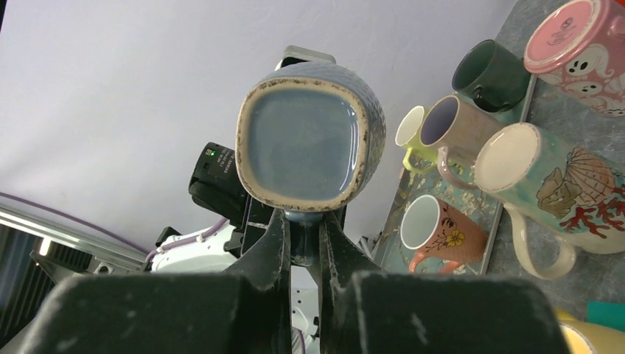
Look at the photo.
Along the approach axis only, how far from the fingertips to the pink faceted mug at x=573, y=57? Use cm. roughly 21.0 centimetres
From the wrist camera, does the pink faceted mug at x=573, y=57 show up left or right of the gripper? right
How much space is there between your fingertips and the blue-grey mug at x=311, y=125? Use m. roughly 0.060 metres
